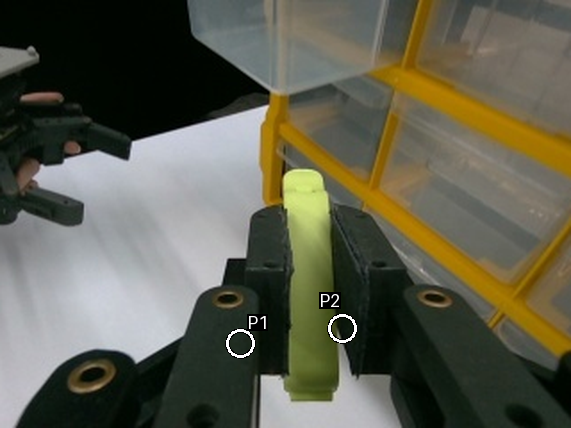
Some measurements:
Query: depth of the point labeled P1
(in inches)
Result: Estimated at 2.3in.
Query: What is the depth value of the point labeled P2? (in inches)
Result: 3.3in, roughly.
